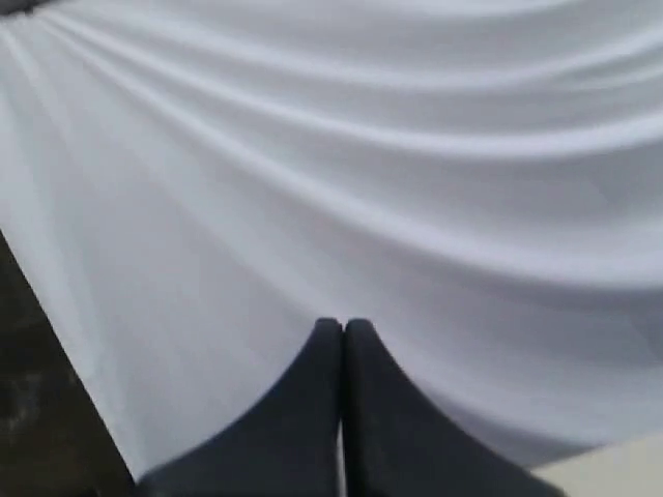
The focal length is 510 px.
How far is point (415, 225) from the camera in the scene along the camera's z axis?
934 millimetres

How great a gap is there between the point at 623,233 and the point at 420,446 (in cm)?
94.3

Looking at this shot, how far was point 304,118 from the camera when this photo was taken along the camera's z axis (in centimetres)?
95.4

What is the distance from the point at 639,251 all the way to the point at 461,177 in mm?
314

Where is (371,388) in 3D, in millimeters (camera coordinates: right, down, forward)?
(7, 26, 84)

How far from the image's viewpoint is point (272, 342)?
1010 millimetres

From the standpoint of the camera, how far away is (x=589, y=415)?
90.0 cm

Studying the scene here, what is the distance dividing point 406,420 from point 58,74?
1.234 metres

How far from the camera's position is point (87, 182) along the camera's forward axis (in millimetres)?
1107

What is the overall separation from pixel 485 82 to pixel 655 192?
334mm

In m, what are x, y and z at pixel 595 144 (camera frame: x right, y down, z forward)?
(0.434, -0.139, 0.846)

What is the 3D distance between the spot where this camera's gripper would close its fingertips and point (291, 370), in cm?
3.2

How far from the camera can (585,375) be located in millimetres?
901

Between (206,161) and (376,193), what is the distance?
34.2cm

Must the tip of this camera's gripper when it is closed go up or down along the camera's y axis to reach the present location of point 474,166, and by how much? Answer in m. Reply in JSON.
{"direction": "up", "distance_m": 0.144}

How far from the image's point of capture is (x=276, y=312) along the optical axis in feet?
3.286

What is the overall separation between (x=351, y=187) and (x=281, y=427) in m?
0.893

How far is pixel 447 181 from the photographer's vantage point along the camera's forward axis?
91.4 centimetres

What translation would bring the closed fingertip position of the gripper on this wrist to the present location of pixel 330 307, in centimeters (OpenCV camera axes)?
(-0.1, 11.7, 86.6)

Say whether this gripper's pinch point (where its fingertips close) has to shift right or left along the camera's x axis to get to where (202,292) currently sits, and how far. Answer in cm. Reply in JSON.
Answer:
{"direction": "left", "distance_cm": 26.1}

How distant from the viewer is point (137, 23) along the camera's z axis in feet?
3.345

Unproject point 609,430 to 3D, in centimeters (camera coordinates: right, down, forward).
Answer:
(48.1, 34.7, 88.9)
